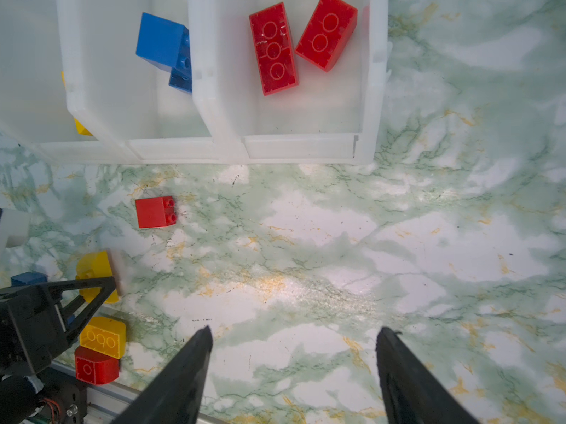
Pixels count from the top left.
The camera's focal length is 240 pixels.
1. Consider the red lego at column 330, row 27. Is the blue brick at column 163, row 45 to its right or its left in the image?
left
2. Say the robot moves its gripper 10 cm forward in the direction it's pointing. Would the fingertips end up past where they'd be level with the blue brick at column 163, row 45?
nope
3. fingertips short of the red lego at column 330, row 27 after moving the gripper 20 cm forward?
nope
